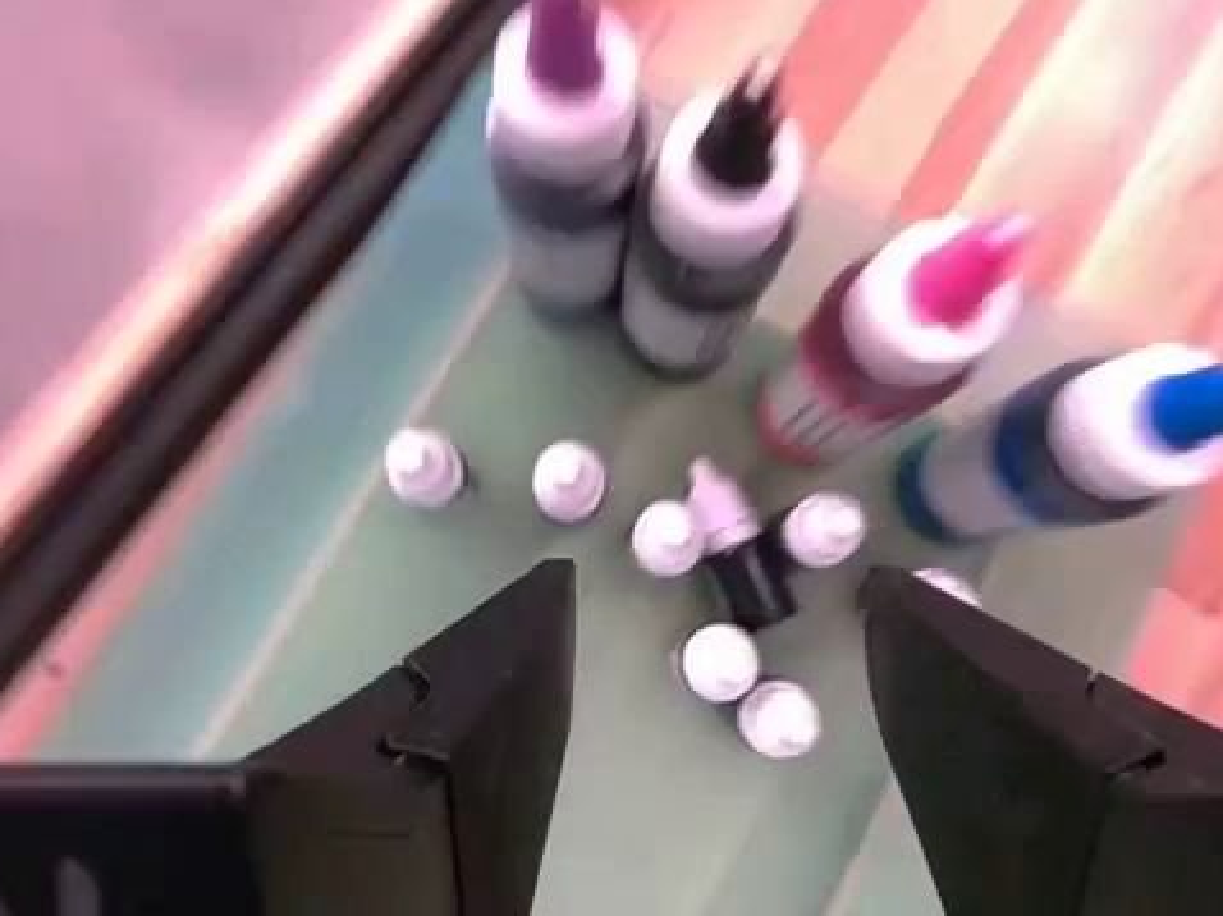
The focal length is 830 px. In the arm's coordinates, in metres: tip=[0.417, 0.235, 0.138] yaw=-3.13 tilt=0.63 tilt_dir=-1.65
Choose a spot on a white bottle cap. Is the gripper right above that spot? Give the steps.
White bottle cap: at (776, 715)
Spot straight below the gripper: (678, 649)
Offset right in the picture: about 0.022 m
Offset up in the picture: about -0.015 m
Picture right, in the arm's axes = (cos(yaw), sin(yaw)) = (cos(-3.13), sin(-3.13)) = (-1.000, -0.012)
Picture up, in the arm's axes = (-sin(yaw), cos(yaw)) = (0.012, -1.000)
Move = offset right * picture right + offset up * picture up = 0.022 * (-1.000, -0.012) + (-0.015) * (0.012, -1.000) = (-0.022, 0.015) m
Target = tip + move = (0.417, 0.235) + (-0.022, 0.015) = (0.395, 0.250) m
Length of the move = sqrt((-0.022)^2 + 0.015^2) = 0.027 m
Lined up (within 0.02 m)? 0.027 >= 0.02, so no
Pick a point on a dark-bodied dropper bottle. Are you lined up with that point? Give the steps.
Dark-bodied dropper bottle: at (715, 221)
Spot straight below the gripper: (678, 649)
Offset right in the picture: about 0.002 m
Offset up in the picture: about 0.077 m
Picture right, in the arm's axes = (cos(yaw), sin(yaw)) = (cos(-3.13), sin(-3.13)) = (-1.000, -0.012)
Picture up, in the arm's axes = (-sin(yaw), cos(yaw)) = (0.012, -1.000)
Move = offset right * picture right + offset up * picture up = 0.002 * (-1.000, -0.012) + 0.077 * (0.012, -1.000) = (-0.001, -0.077) m
Target = tip + move = (0.417, 0.235) + (-0.001, -0.077) = (0.416, 0.158) m
Length of the move = sqrt((-0.001)^2 + (-0.077)^2) = 0.077 m
Lined up (within 0.02 m)? 0.077 >= 0.02, so no
